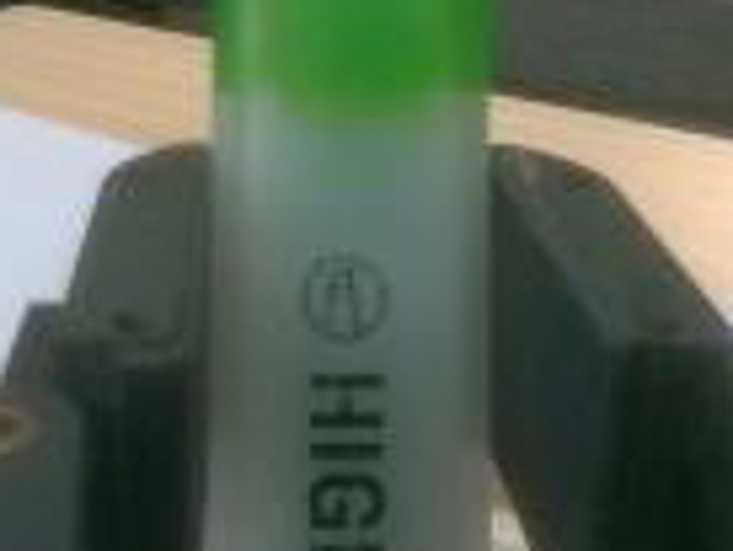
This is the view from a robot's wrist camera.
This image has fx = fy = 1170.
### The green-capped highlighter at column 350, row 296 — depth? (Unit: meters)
0.085

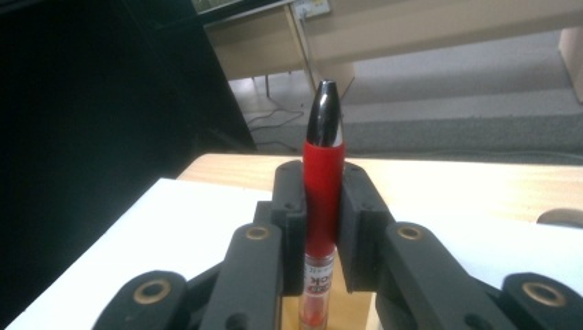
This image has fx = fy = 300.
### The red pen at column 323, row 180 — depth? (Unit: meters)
0.086

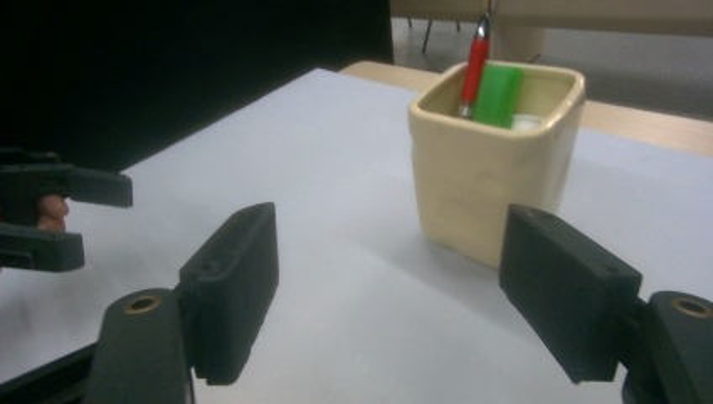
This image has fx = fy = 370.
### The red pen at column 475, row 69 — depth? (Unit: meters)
0.236

